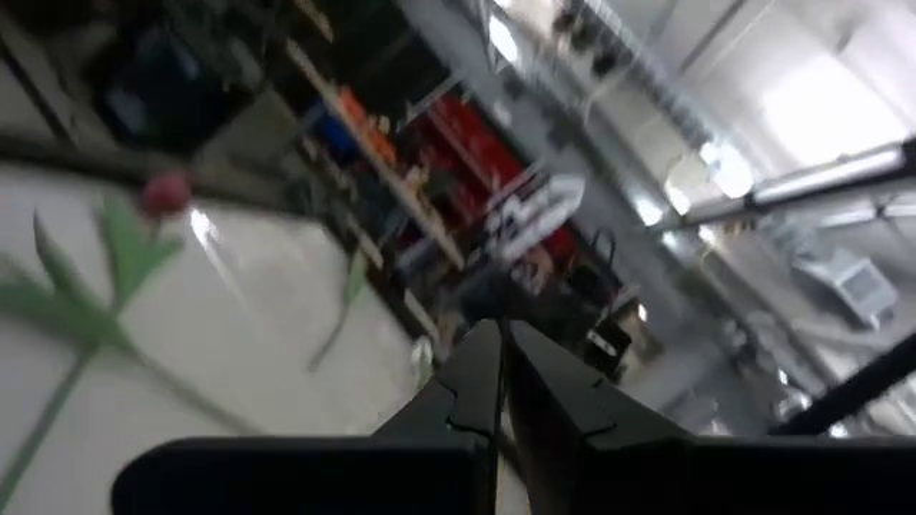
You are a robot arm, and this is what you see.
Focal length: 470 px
<question>The green stem near (65, 388): nearer than 0.5 metres to the end effector's fingertips?
Options: No | Yes</question>
<answer>Yes</answer>
